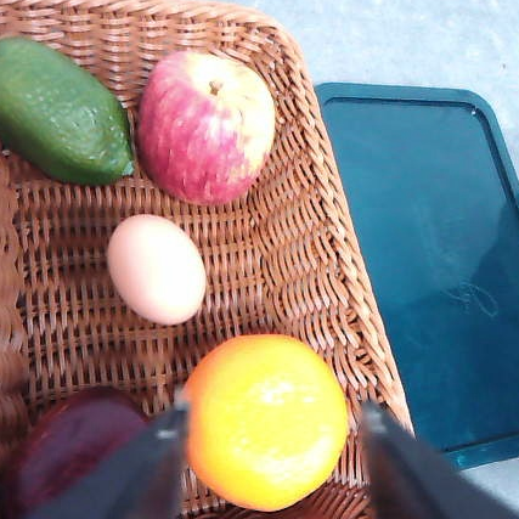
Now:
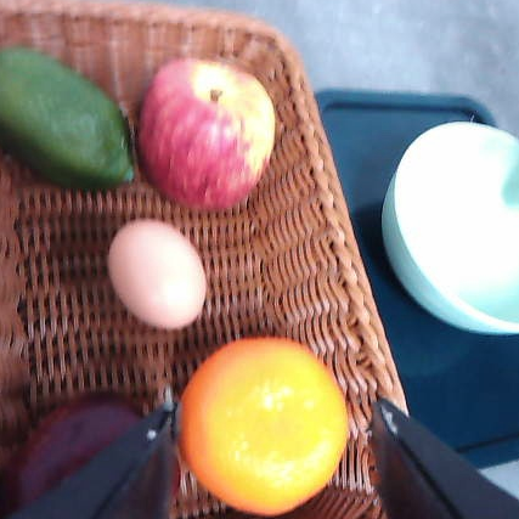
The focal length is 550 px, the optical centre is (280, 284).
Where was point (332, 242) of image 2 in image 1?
[332, 237]
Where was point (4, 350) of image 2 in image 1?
[3, 346]
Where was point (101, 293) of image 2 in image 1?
[100, 288]
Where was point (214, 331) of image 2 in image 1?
[214, 327]
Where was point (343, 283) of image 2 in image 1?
[343, 279]
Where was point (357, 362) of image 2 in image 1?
[357, 359]
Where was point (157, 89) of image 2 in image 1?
[156, 81]
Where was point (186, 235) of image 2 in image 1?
[186, 230]
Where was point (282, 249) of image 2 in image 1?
[282, 245]
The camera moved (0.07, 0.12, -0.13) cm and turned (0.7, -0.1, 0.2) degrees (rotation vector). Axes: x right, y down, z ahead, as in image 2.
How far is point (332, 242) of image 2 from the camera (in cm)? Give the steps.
In image 1: (332, 237)
Lens distortion: small
With the camera's turn undone = (332, 237) rotated by (-0.7, 0.1, -0.2) degrees = (333, 244)
Disparity in y = 244 − 242 = 2 px, too small to triangulate
Depth by eye ≈ 29.0 cm
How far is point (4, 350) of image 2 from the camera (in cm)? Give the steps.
In image 1: (3, 346)
Lens distortion: small
With the camera's turn undone = (3, 346) rotated by (-0.7, 0.1, -0.2) degrees = (4, 354)
Disparity in y = 354 − 350 = 4 px, too small to triangulate
Depth by eye ≈ 24.7 cm
